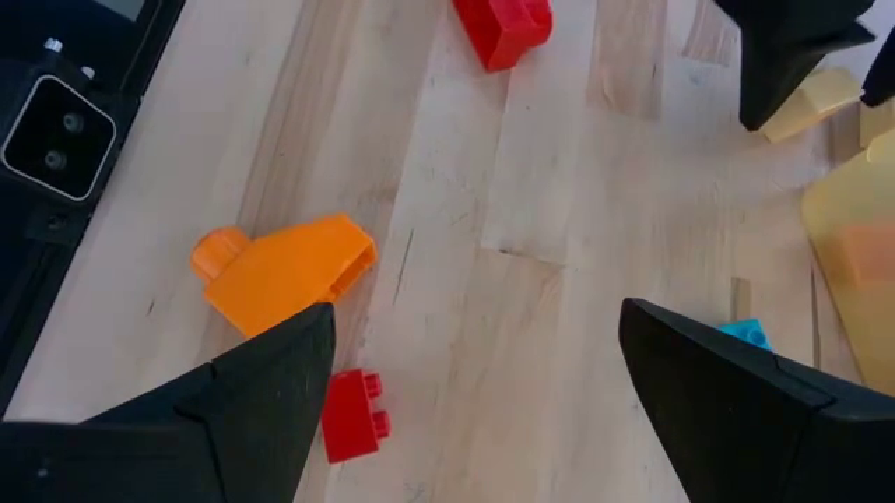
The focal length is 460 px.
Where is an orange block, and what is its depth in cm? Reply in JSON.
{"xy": [287, 273], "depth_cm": 18.7}
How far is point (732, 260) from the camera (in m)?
0.237
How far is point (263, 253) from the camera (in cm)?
18.9
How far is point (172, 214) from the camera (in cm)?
22.3
